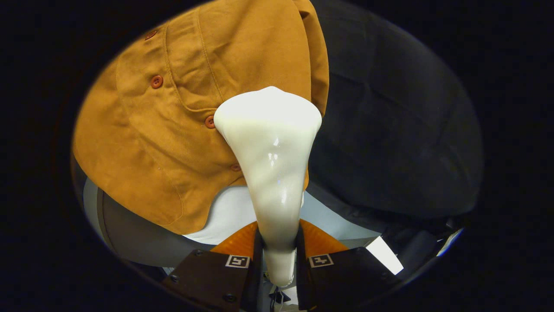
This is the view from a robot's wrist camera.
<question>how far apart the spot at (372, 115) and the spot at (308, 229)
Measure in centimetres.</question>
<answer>54.1 cm.</answer>
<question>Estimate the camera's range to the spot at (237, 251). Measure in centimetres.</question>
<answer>7.8 cm.</answer>
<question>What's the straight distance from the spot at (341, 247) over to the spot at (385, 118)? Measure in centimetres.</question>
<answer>54.7 cm.</answer>
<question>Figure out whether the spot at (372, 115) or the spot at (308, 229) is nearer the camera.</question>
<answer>The spot at (308, 229).</answer>
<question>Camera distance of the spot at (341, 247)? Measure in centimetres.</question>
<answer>7.8 cm.</answer>
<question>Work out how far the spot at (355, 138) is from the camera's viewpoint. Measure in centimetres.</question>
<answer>55.8 cm.</answer>
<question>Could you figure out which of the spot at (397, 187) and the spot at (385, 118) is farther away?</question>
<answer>The spot at (397, 187).</answer>
